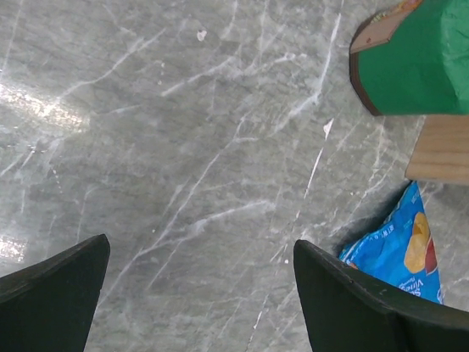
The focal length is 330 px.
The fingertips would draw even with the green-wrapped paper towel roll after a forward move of 0.222 metres.
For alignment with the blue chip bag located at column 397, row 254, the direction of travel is right.
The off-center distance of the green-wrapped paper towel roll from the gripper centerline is 0.194 metres to the right.
